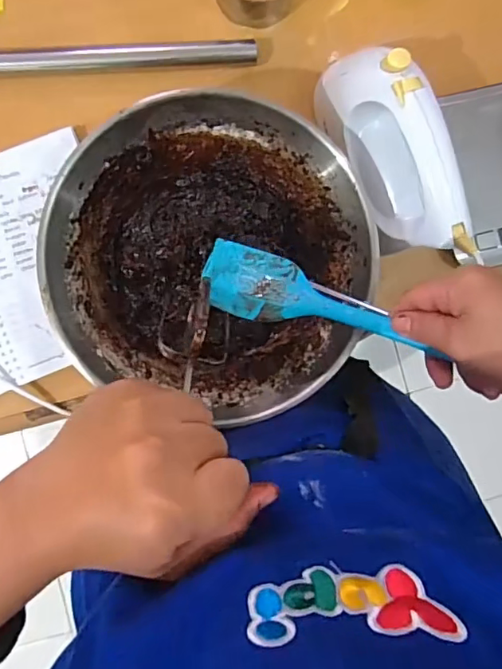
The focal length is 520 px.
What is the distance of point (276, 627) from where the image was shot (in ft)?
0.61

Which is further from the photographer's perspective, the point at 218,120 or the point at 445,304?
the point at 218,120

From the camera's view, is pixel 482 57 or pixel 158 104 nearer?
pixel 158 104

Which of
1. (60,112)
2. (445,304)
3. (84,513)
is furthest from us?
(60,112)

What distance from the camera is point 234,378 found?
1.549ft

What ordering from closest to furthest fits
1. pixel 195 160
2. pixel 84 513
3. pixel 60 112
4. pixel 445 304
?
pixel 84 513 < pixel 445 304 < pixel 195 160 < pixel 60 112

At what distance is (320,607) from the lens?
19.3cm

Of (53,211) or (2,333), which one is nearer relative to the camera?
(53,211)

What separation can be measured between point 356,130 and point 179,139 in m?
0.16

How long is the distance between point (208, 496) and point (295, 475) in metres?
0.08

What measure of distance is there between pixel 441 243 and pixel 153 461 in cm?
29.7

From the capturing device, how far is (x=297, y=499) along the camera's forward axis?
0.28 m

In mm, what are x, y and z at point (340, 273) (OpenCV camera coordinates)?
(79, -56, 459)

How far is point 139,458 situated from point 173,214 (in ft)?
0.96

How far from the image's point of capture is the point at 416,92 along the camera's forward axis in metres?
0.38

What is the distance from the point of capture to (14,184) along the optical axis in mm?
471

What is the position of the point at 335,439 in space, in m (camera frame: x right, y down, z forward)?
(0.060, 0.072, 0.379)

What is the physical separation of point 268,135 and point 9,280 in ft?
0.90

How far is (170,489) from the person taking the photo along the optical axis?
214mm

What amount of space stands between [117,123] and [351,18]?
0.929 ft

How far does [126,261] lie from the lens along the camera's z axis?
458 mm

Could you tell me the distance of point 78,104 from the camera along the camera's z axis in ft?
1.67

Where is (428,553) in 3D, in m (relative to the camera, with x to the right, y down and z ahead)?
(0.074, 0.090, 0.231)
